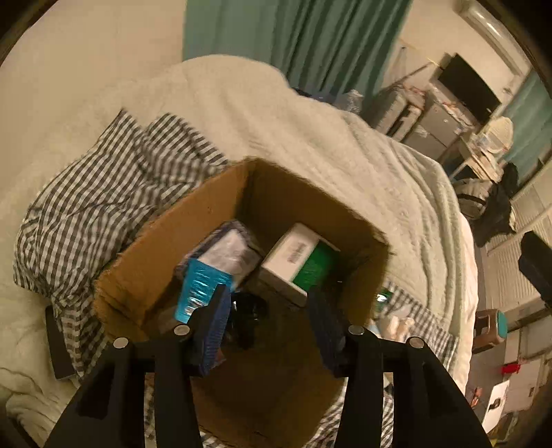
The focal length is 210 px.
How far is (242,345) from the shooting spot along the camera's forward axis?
255 mm

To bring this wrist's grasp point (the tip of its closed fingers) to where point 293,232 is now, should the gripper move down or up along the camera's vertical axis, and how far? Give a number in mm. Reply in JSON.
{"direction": "up", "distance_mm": 39}

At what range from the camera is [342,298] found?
27.1cm

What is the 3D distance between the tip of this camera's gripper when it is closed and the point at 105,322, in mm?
154

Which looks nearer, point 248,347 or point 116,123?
point 248,347

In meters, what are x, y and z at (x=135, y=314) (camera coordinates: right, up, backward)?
(-0.165, -0.098, -0.213)

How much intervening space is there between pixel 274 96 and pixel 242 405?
0.708 meters

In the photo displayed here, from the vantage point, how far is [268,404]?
0.713ft

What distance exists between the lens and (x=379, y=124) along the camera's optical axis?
4.926ft

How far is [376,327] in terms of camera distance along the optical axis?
0.334 metres

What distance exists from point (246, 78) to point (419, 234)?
2.209 feet

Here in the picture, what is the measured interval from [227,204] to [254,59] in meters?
1.467

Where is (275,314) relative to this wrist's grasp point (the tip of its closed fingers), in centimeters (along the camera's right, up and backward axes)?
(1.0, -7.5, -15.2)

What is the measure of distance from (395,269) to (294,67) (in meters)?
2.252

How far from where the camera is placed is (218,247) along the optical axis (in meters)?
0.287

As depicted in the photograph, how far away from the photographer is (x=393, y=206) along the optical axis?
467 millimetres

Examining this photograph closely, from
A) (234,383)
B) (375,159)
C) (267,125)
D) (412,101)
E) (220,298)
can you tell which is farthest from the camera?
(412,101)

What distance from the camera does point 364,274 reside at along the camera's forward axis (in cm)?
24.9

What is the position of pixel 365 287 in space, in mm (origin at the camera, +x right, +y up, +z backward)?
(112, -60, -220)

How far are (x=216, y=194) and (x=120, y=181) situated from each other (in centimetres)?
24.2

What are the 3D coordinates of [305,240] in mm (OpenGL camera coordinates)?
(51, -6, -282)

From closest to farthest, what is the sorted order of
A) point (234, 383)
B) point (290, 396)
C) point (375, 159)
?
point (290, 396)
point (234, 383)
point (375, 159)

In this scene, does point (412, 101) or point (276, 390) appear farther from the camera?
point (412, 101)

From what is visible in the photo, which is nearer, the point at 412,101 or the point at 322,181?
the point at 322,181

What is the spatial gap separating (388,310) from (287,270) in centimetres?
26.6

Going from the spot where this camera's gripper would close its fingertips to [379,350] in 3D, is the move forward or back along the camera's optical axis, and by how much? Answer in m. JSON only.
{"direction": "back", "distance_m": 0.072}

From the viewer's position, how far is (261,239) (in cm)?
33.4
